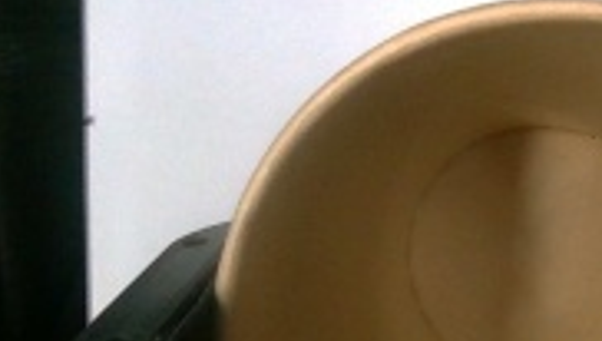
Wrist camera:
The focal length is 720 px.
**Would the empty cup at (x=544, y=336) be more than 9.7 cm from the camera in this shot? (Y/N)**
Y.

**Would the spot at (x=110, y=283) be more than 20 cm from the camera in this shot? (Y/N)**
Y.

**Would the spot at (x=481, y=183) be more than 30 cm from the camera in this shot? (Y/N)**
N.

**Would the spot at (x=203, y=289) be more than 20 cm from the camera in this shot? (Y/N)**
N.

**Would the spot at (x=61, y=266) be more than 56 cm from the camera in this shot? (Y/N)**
N.

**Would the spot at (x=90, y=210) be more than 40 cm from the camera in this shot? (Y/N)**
N.

